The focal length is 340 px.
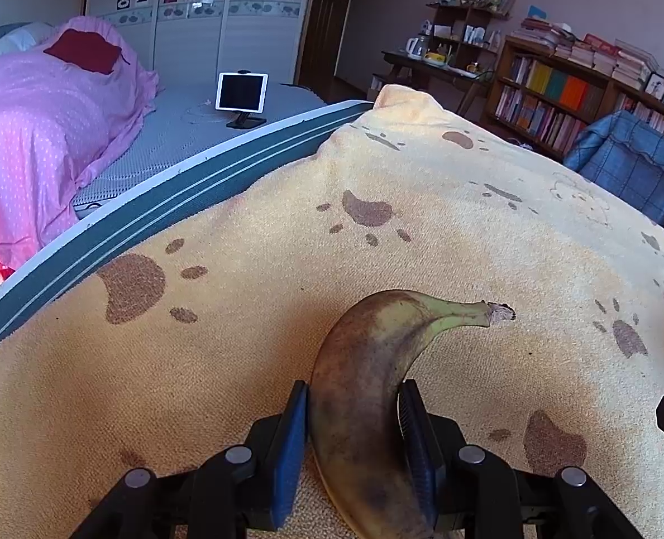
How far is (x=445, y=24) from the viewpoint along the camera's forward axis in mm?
2192

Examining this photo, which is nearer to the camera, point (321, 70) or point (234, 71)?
point (234, 71)

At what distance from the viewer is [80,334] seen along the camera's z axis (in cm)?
12.8

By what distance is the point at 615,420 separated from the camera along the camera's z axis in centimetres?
13.5

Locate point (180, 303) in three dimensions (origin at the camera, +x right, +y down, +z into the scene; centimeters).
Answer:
(-7.6, 1.5, 15.9)

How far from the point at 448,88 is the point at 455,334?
297.8cm

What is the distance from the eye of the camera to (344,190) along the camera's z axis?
26.0cm

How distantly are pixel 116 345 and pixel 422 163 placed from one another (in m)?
0.303

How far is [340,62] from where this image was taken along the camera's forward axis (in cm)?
473.3

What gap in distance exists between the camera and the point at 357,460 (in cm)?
9.2

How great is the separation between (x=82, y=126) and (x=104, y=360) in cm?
112.6

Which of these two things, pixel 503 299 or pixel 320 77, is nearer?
pixel 503 299

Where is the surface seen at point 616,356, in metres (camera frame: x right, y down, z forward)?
(0.198, 0.056, 0.173)

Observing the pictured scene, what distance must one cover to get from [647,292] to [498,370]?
0.237 meters

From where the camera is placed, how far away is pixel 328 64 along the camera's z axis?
4.661 meters

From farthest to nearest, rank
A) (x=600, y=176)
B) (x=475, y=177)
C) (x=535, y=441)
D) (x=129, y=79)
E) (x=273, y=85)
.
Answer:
(x=273, y=85), (x=129, y=79), (x=600, y=176), (x=475, y=177), (x=535, y=441)

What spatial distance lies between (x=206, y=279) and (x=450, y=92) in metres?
2.974

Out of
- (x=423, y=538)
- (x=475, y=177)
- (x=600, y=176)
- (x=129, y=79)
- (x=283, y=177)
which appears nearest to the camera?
(x=423, y=538)

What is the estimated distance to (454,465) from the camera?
6.9cm

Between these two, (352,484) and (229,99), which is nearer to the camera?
(352,484)

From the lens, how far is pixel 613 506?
0.136ft

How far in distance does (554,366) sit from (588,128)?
1460mm

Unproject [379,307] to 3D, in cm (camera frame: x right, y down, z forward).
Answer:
(1.7, 1.4, 12.3)
